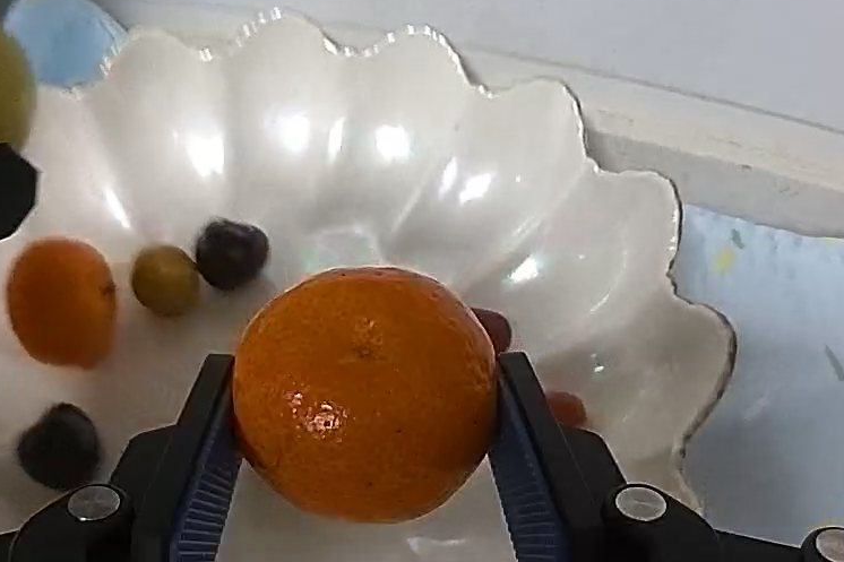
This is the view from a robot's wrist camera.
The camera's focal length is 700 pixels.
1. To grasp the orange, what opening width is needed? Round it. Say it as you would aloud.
four centimetres
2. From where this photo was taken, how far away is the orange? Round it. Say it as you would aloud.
ten centimetres
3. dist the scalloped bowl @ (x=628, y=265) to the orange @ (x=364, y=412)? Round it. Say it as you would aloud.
fifteen centimetres
